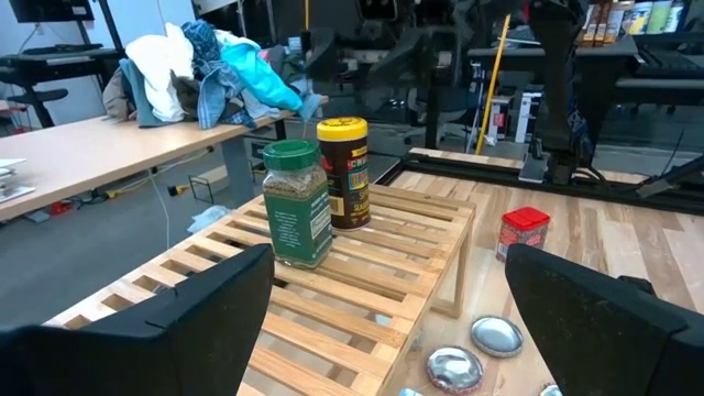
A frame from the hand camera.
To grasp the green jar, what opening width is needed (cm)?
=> 5 centimetres
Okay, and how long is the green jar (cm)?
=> 11 centimetres
